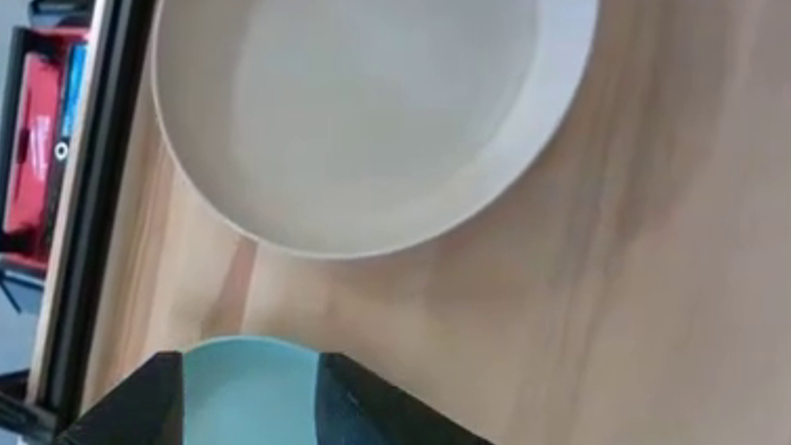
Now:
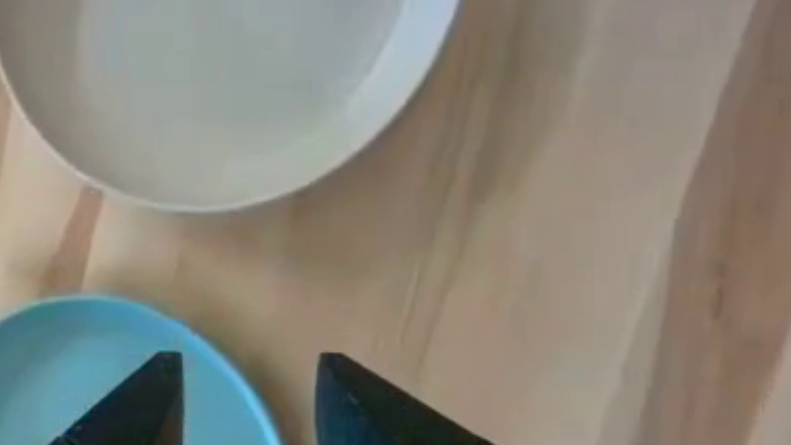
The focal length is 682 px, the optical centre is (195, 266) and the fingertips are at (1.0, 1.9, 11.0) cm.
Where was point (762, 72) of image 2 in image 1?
out of view
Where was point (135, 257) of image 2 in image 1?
[288, 302]
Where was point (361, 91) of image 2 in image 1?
[499, 138]
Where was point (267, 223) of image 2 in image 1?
[412, 267]
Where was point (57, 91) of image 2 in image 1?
[214, 152]
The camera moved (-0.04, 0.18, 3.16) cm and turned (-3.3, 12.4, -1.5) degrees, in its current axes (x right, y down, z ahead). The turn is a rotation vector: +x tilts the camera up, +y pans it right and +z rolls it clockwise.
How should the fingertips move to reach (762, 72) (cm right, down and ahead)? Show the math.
Match in image 1: out of view, so can't triangulate
Depth ≈ 23.0 cm
Right of the camera ≈ 19.4 cm
Down from the camera ≈ -6.6 cm
Offset = (right, down, depth) - fingertips = (19.4, -6.6, 23.0) - (1.0, 1.9, 11.0) = (18.4, -8.5, 12.0) cm
Between the fingers? no
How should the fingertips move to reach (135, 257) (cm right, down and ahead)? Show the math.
Match in image 1: (288, 302)
Lens distortion: small
With the camera's turn undone = (288, 302) rotated by (3.3, -12.4, 1.5) degrees = (139, 263)
Parallax in y = 263 - 257 = 6 px, too small to triangulate
Depth ≈ 31.4 cm
Right of the camera = (x - centre x) · depth / focal length = (135 - 195) · 31.4 / 682 = -2.8 cm
Down from the camera = (y - centre y) · depth / focal length = (257 - 266) · 31.4 / 682 = -0.4 cm
Offset = (right, down, depth) - fingertips = (-2.8, -0.4, 31.4) - (1.0, 1.9, 11.0) = (-3.8, -2.3, 20.4) cm
Between the fingers? no
